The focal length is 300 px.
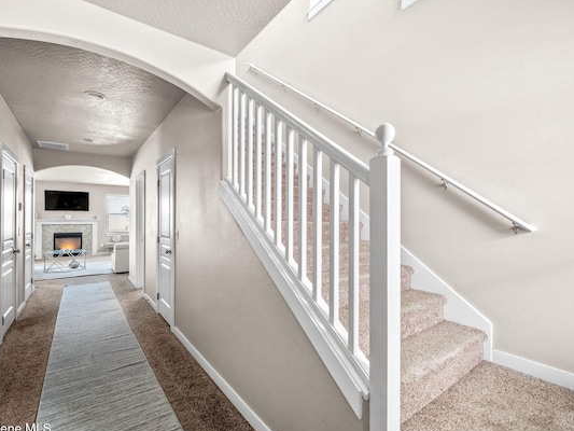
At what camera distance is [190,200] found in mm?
2933

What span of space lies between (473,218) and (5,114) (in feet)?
15.5

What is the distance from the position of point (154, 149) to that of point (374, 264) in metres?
4.17

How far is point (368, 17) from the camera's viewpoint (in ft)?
8.03

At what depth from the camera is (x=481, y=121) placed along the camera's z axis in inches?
71.0

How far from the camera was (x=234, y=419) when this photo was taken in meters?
1.88

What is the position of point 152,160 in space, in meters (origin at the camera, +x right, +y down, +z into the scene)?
(-2.04, -0.83, 4.49)

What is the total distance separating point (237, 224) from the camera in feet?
6.67

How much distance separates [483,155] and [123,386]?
2992 millimetres

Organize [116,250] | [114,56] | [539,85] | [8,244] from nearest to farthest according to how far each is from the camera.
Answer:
[539,85], [114,56], [8,244], [116,250]

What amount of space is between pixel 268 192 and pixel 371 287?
853 mm

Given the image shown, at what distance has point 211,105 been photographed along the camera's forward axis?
233cm

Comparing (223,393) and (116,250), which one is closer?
(223,393)

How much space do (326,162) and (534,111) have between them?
1.68 meters

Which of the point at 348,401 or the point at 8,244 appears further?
the point at 8,244

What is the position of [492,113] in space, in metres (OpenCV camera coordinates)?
(1.20, -0.59, 1.76)

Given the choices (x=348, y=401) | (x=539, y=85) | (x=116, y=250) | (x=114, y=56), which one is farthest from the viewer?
(x=116, y=250)

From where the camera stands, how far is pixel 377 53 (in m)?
2.38

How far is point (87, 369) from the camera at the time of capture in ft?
8.27

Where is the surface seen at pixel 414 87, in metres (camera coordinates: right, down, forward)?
(0.90, -0.90, 2.13)

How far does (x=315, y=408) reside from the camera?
1326 millimetres

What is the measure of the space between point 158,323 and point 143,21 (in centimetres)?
317
